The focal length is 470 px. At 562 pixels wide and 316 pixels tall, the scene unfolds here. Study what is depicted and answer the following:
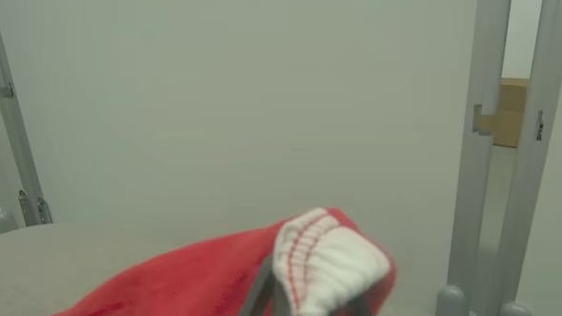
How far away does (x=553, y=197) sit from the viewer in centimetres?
56.8

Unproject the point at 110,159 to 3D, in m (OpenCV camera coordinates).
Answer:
(-0.348, 0.006, 0.977)

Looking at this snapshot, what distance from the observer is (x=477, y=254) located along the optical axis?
646mm

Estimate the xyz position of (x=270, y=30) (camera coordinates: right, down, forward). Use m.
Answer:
(-0.015, -0.184, 0.720)

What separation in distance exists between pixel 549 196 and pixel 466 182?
0.326 feet

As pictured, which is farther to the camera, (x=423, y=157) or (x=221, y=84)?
(x=221, y=84)

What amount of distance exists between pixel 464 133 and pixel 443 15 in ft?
0.479

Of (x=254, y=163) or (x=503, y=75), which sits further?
(x=254, y=163)

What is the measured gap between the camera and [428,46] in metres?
0.611

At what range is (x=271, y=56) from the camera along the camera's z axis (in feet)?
2.392

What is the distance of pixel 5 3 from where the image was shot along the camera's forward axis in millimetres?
1009

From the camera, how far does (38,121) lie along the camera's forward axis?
106.8 cm

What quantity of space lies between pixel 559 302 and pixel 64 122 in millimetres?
969

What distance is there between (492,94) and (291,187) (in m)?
0.326

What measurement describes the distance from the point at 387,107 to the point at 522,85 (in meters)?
0.166

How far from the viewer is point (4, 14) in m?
1.023

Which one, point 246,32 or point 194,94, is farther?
point 194,94

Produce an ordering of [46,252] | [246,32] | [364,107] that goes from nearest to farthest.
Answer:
[46,252] < [364,107] < [246,32]

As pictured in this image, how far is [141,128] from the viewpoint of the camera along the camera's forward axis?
2.976 ft

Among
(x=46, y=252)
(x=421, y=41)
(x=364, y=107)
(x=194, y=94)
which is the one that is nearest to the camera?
(x=46, y=252)

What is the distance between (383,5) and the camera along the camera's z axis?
0.630 m

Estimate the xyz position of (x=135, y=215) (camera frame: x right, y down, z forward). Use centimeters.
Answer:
(-30.3, 12.1, 98.0)

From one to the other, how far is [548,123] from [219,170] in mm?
509
